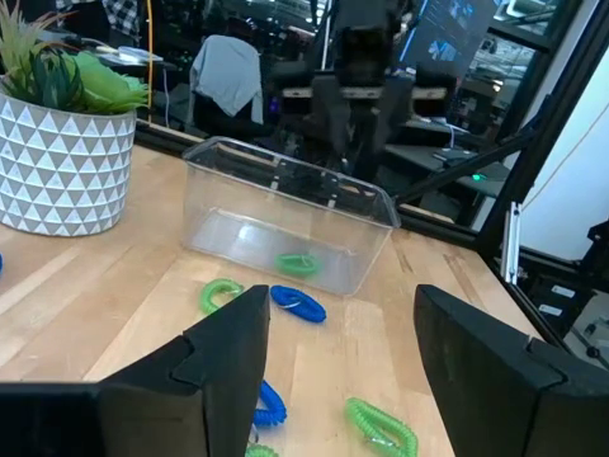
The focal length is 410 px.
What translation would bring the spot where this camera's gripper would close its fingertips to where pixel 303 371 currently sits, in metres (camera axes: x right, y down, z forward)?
(-0.012, 0.098, 0.231)

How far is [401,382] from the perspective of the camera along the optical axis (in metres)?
0.364

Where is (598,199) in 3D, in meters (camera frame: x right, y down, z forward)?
(2.008, -0.195, 2.767)

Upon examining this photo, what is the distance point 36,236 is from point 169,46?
327.4cm

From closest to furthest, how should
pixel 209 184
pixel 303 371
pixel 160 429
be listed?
pixel 160 429, pixel 303 371, pixel 209 184

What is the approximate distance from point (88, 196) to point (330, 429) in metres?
0.310

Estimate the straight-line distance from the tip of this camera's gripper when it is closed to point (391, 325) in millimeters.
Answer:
358

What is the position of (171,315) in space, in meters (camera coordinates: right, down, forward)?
(-0.114, 0.075, 0.352)

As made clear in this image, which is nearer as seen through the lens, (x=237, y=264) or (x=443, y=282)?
(x=237, y=264)

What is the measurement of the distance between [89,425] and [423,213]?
2.731ft

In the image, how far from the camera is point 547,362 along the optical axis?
6.4 cm

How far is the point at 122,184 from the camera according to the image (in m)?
0.437

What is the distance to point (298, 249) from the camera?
0.442 meters

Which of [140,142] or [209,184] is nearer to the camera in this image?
[209,184]

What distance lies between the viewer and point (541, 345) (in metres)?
0.071

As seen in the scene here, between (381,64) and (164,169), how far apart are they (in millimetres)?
394

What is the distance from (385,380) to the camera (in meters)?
0.361

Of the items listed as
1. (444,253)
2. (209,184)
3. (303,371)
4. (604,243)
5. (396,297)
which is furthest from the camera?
(604,243)

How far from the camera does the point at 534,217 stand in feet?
9.115

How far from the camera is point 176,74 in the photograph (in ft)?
10.145

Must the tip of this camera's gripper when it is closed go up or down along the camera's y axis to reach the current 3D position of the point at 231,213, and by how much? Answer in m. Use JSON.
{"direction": "up", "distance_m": 0.035}

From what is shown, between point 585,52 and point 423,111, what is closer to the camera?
point 423,111

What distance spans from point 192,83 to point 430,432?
114.57 inches

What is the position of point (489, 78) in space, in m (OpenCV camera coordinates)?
(1.652, -1.344, 3.653)

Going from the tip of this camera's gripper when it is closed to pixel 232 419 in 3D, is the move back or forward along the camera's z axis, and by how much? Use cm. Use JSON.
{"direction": "back", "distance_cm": 3.9}

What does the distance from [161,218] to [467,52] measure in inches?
51.99

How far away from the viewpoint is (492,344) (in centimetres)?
7.1
